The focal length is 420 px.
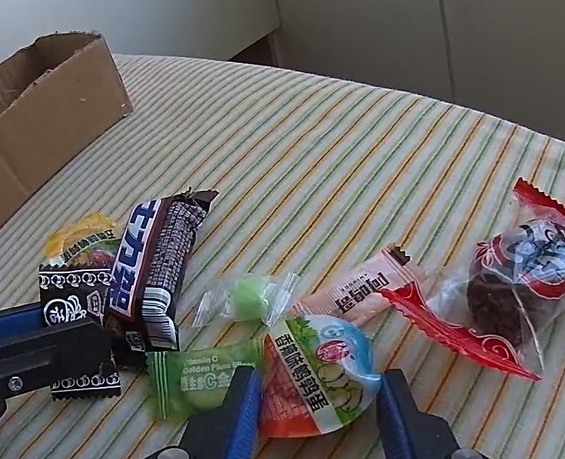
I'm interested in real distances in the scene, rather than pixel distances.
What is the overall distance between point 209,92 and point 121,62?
15.9 centimetres

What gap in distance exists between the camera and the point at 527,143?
184 mm

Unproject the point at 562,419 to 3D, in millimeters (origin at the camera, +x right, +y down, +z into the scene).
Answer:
(89, 59, 101)

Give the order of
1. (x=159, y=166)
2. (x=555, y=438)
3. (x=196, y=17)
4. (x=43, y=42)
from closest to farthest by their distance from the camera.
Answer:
(x=555, y=438) → (x=159, y=166) → (x=43, y=42) → (x=196, y=17)

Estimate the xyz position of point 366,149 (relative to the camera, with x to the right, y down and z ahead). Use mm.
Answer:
(41, -40, 202)

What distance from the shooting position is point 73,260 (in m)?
0.164

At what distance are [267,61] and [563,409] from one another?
73.7cm

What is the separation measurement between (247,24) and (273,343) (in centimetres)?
62.8

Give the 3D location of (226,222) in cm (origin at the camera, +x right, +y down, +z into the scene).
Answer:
(-2.5, -0.3, 18.7)

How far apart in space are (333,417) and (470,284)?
0.182ft

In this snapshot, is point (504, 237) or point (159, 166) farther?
point (159, 166)

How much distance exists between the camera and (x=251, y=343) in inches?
5.53

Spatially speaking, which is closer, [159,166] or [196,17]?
[159,166]

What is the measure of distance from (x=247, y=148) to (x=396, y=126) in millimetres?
79

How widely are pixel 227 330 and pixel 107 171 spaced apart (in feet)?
0.479

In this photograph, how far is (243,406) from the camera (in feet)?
0.317

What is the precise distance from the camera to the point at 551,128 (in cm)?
47.4

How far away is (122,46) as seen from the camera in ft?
1.534

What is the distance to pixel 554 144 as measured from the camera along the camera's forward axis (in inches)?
7.06

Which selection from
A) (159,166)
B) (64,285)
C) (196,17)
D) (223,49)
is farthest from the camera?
(223,49)

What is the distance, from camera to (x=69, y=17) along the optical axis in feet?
1.288

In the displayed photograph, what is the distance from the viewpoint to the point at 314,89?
0.246 meters
